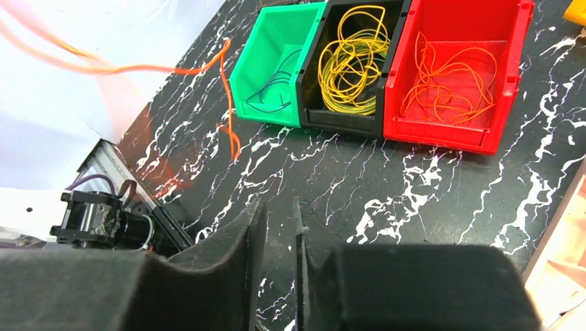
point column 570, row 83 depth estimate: 12.9 in
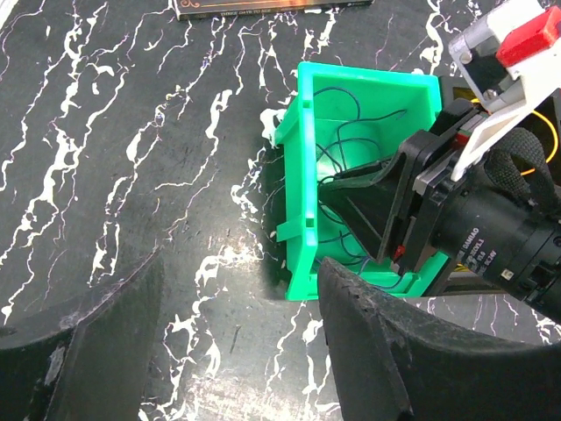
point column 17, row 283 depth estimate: 11.1 in
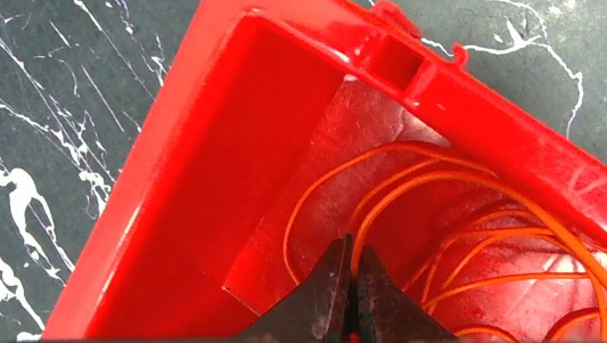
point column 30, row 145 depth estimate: 8.2 in
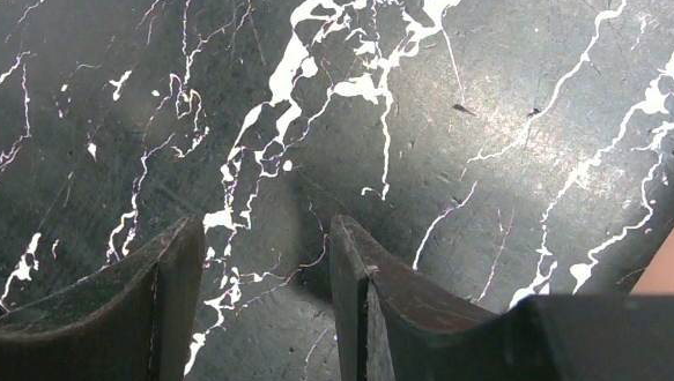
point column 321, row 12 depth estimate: 8.4 in
